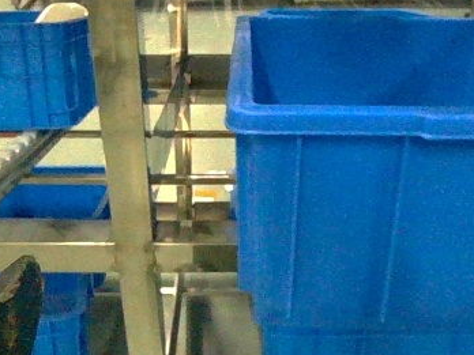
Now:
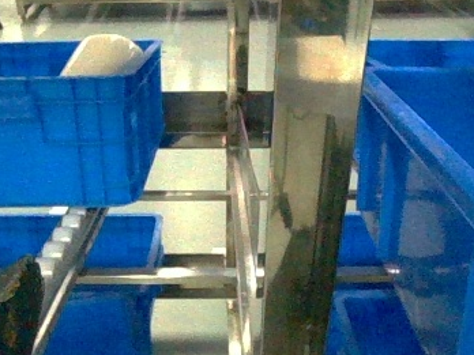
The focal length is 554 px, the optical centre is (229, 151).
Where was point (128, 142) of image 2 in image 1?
[68, 78]
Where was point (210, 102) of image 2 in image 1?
[158, 64]
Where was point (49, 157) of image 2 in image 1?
[4, 88]
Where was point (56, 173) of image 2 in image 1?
[10, 101]
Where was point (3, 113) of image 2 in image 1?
out of view
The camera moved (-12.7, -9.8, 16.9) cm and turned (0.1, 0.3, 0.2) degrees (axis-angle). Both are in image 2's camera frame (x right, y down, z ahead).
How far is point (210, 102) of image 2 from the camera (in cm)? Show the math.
In image 1: (158, 64)
Lens distortion: small
Without the rotation = (158, 64) rotated by (-0.1, -0.3, -0.2) degrees = (155, 65)
Parallax in x = 155 - 210 = -55 px
Pixels from centre = 155 - 229 = -74 px
Depth = (focal length * move right - pixels from centre * move ahead) / parallax = (554 * (-12.7) - (-74) * 16.9) / (-55) = (-7035.8 - (-1250.6)) / (-55) = -5785.2 / (-55) = 105.2 cm
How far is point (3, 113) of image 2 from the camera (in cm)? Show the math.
In image 1: out of view, so can't triangulate
Depth by eye: about 61.8 cm
